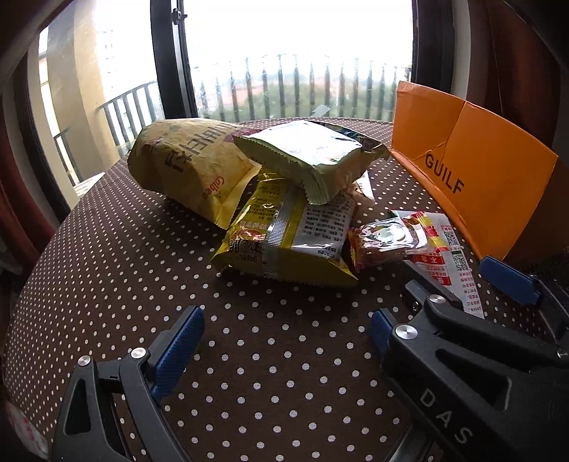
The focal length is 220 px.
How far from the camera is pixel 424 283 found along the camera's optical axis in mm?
85

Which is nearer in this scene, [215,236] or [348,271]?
[348,271]

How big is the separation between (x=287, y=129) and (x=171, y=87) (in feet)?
1.730

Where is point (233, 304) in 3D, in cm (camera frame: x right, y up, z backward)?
(-3.3, -3.4, -12.7)

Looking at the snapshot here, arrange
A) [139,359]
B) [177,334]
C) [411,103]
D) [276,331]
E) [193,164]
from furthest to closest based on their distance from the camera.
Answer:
[411,103] > [193,164] > [276,331] > [177,334] > [139,359]

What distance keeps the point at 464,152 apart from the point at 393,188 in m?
0.090

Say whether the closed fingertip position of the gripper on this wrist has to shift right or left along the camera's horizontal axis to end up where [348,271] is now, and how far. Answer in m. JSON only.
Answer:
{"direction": "right", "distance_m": 0.036}

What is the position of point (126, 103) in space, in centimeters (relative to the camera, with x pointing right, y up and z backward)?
(-156.0, 139.6, -134.2)

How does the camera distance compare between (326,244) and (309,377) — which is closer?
(309,377)

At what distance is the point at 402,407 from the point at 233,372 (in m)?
0.091

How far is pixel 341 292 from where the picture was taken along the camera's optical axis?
0.131m

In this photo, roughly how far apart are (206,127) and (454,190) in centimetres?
26.0

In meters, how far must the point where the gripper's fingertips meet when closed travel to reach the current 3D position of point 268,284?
0.017

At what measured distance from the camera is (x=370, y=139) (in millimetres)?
162

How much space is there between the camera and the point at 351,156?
14.2cm

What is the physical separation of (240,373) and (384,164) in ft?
0.907

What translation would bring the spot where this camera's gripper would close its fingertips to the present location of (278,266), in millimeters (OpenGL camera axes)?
(-5, 24, 2)

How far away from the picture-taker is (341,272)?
120mm

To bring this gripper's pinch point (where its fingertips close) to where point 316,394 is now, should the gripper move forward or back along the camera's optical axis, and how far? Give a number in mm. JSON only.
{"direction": "back", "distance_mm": 41}

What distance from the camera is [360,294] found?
12.8 cm

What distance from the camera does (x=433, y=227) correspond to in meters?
0.132

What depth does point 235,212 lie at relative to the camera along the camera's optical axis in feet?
0.587

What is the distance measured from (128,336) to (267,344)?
9.4cm

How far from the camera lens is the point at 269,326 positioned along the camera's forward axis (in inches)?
4.61

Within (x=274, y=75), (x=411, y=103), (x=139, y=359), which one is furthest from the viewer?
(x=274, y=75)

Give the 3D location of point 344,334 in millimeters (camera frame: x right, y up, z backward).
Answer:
(31, -48, -111)

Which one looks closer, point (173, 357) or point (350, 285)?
point (173, 357)
